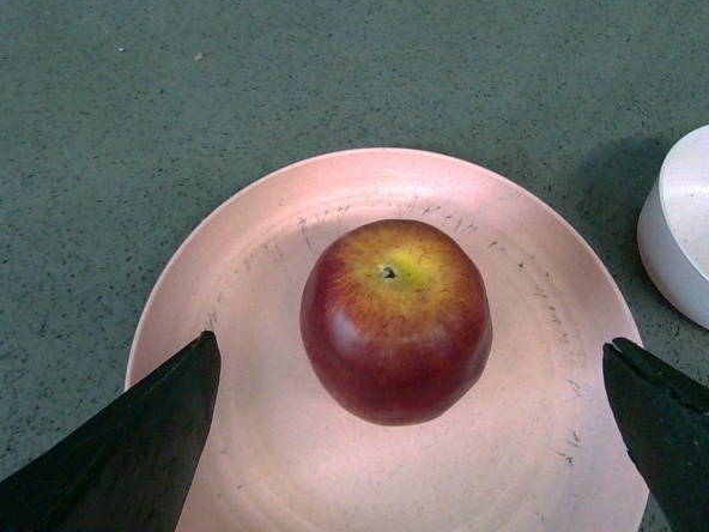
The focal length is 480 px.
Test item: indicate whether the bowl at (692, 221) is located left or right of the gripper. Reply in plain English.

It's right for the bowl at (692, 221).

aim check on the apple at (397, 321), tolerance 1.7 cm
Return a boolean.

false

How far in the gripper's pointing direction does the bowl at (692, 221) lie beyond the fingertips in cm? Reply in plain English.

About 16.2 cm.

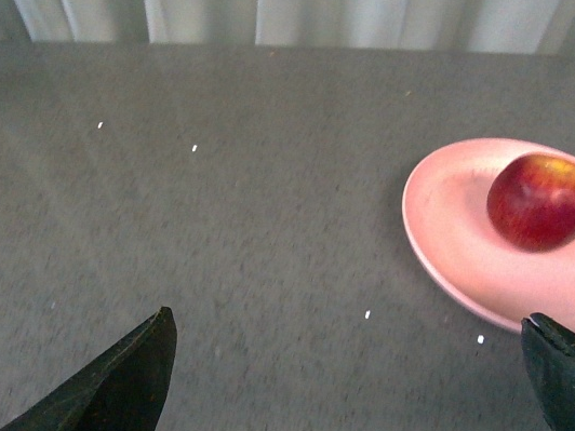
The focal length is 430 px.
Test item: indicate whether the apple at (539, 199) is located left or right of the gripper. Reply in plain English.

It's right for the apple at (539, 199).

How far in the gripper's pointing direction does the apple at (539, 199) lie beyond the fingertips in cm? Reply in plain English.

About 22.9 cm.

